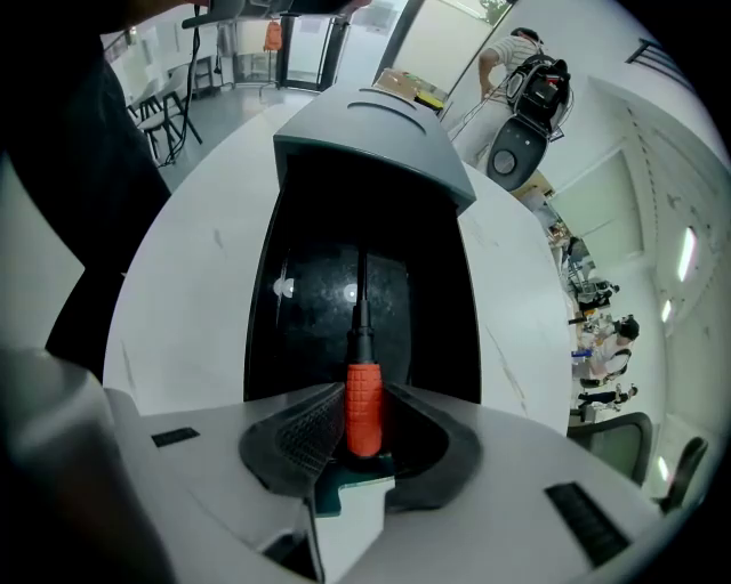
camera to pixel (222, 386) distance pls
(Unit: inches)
About 4.0 inches.
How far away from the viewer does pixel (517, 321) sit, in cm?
Approximately 20.4 centimeters.
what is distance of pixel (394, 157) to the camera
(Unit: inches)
3.9 inches from the camera.
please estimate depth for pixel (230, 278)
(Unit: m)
I'd estimate 0.122 meters.
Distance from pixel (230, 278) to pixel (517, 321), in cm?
I get 34.9 centimeters.
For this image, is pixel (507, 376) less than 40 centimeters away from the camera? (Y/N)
Y.
